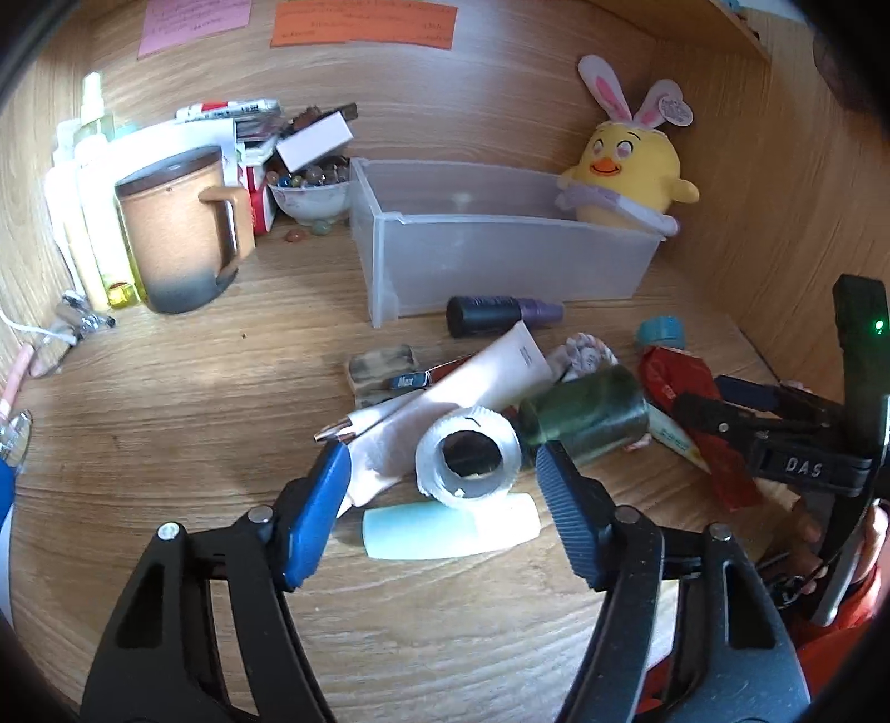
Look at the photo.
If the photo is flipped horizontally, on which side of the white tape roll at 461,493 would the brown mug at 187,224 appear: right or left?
Right
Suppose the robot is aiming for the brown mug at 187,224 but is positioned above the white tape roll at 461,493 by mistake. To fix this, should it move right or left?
Left
